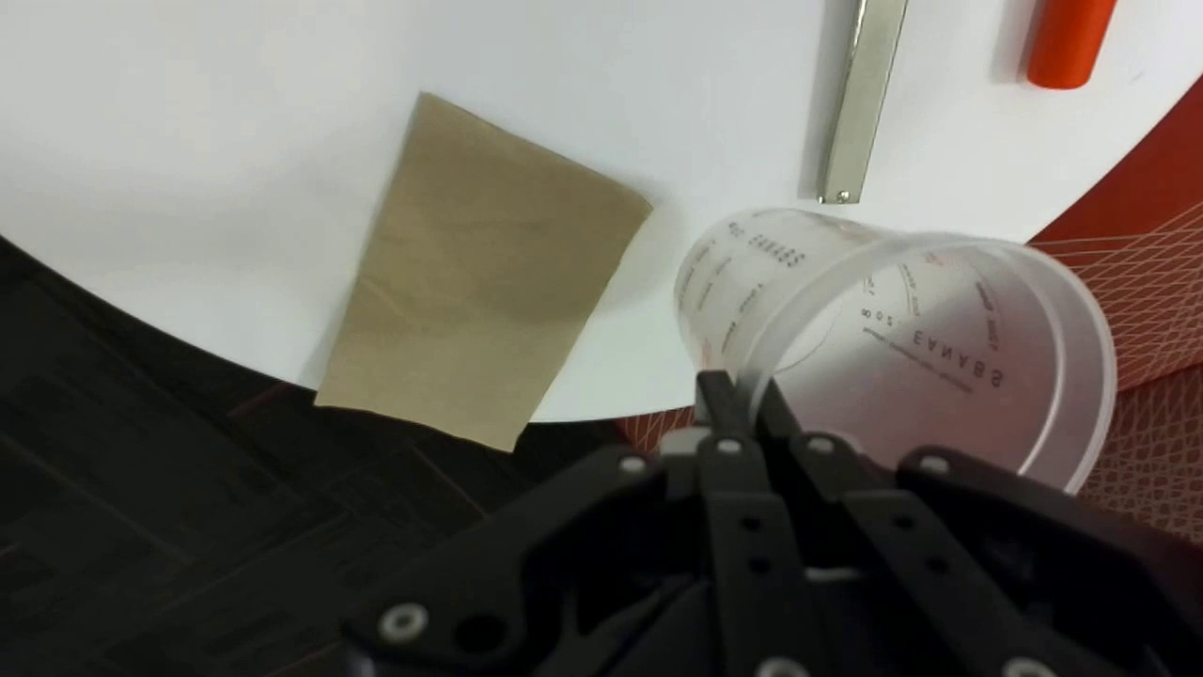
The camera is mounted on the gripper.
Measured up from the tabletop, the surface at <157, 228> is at 0.000 m.
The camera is 0.287 m above the tabletop.
